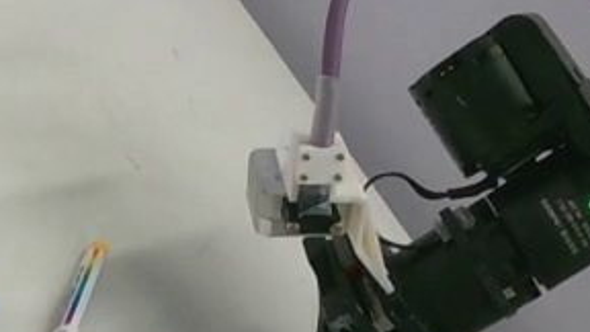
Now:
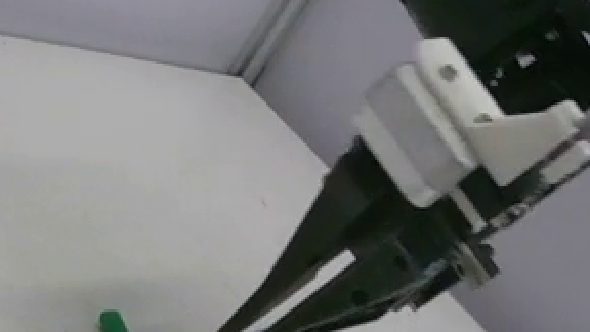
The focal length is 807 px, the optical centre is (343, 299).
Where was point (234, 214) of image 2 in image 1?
[142, 68]
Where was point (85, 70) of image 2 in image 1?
out of view
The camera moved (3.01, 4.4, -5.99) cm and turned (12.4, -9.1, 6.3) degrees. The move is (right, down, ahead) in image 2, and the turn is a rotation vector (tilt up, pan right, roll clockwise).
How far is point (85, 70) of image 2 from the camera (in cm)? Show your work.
Same point in image 1: out of view, so can't triangulate
Estimated depth: about 67.6 cm
